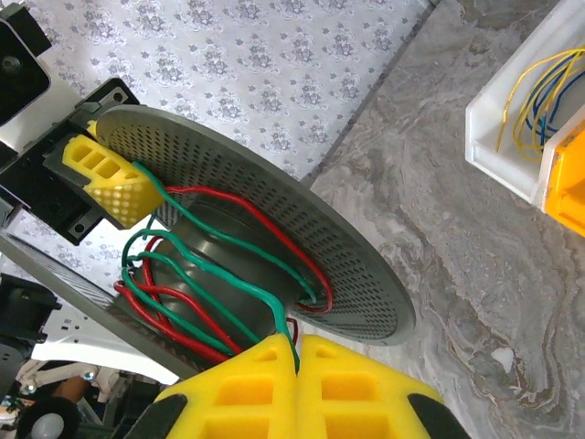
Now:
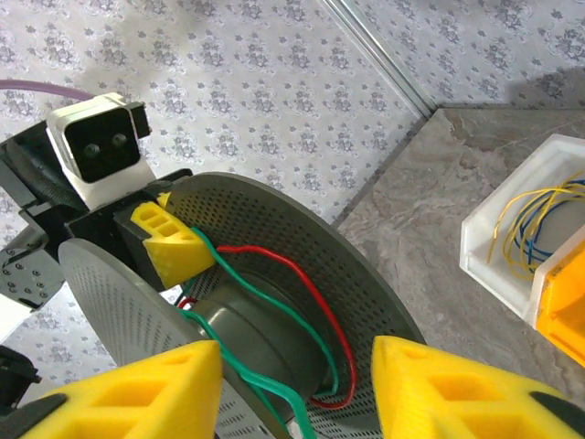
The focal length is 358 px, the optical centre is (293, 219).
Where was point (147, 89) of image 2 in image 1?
[118, 5]
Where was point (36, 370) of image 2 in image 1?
[55, 298]
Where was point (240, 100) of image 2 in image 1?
[222, 7]
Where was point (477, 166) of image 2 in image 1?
[489, 49]
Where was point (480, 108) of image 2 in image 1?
out of view
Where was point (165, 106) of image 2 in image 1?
[142, 24]
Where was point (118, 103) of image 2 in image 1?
out of view
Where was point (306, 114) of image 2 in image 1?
[297, 17]
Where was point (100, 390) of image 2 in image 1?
on the gripper
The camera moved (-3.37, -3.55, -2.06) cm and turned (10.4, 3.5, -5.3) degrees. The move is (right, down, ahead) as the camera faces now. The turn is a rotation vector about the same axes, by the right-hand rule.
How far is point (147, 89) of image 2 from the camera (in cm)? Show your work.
Match in image 1: (118, 5)
Lens distortion: small
Without the rotation = (118, 5) rotated by (-10.4, -3.5, 5.3) degrees = (124, 66)
Shift in x = 124 - 147 = -23 px
Pixels from centre = 124 - 293 = -169 px
Depth = (focal length · move right - pixels from centre · move ahead) / shift = (358 · (-3.37) - (-169) · (-2.06)) / (-23) = (-1206.46 - 348.14) / (-23) = -1554.6 / (-23) = 67.6 cm
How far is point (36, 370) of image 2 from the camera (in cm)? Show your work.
Match in image 1: (55, 298)
Lens distortion: small
Without the rotation = (55, 298) rotated by (-10.4, -3.5, 5.3) degrees = (-3, 349)
Shift in x = -3 - 36 = -39 px
Pixels from centre = -3 - 293 = -296 px
Depth = (focal length · move right - pixels from centre · move ahead) / shift = (358 · (-3.37) - (-296) · (-2.06)) / (-39) = (-1206.46 - 609.76) / (-39) = -1816.22 / (-39) = 46.6 cm
